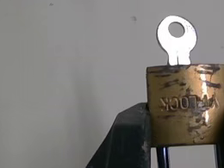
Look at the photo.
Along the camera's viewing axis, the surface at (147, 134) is 8.2 cm out.
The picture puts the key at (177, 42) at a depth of 10.4 cm.
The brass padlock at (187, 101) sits 9.2 cm from the camera.
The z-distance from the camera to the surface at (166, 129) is 9.1 cm.
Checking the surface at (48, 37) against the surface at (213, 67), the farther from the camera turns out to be the surface at (48, 37).
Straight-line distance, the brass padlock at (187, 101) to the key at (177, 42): 2.1 cm.
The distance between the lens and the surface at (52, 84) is 16.7 cm.
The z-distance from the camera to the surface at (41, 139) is 15.6 cm.
